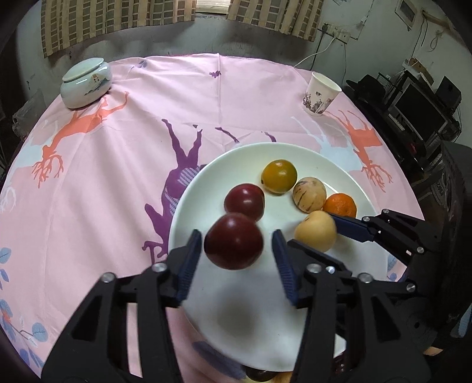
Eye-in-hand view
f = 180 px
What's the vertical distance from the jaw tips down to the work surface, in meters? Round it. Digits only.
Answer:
0.05
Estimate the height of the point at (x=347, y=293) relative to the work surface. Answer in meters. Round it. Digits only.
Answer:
0.12
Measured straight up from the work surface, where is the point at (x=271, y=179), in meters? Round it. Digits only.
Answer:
0.03
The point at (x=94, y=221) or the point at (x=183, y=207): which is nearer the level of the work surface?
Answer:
point at (x=94, y=221)
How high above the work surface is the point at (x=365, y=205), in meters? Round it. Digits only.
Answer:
0.03
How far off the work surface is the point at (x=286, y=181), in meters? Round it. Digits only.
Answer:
0.03
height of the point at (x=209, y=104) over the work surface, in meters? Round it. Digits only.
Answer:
0.00
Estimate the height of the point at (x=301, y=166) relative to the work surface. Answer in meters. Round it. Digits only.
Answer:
0.02
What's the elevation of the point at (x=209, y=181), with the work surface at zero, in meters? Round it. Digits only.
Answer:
0.03
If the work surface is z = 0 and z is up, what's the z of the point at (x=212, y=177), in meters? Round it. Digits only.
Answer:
0.03
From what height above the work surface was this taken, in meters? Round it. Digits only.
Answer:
0.18
